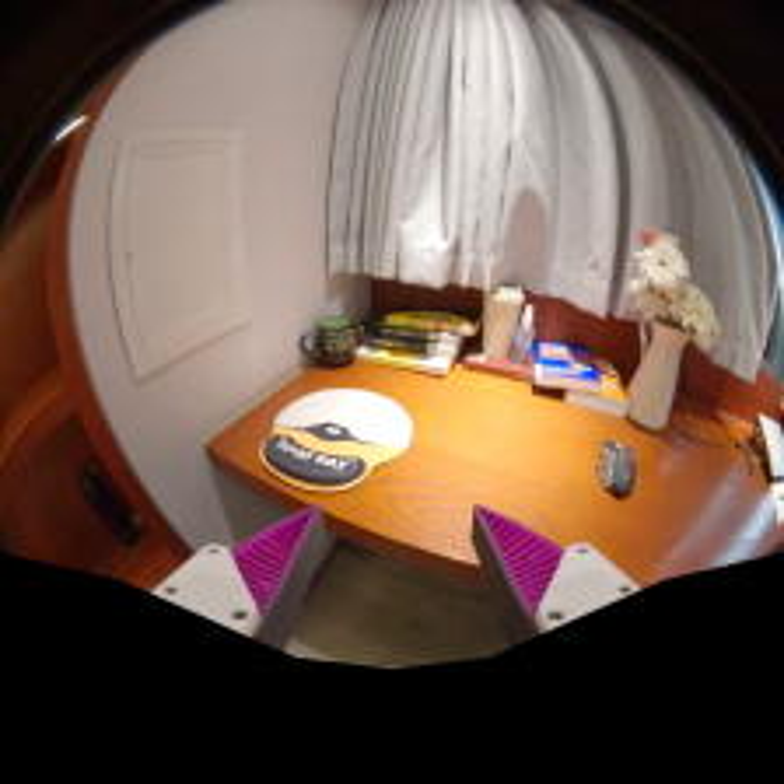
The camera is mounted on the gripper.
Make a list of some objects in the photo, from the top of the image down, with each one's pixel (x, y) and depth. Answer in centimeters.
- beige tumbler: [502, 306], 61.0 cm
- dark green mug: [334, 337], 63.8 cm
- clear spray bottle: [523, 341], 60.9 cm
- blue book: [561, 365], 58.4 cm
- mouse pad: [323, 442], 45.5 cm
- black computer mouse: [617, 470], 34.8 cm

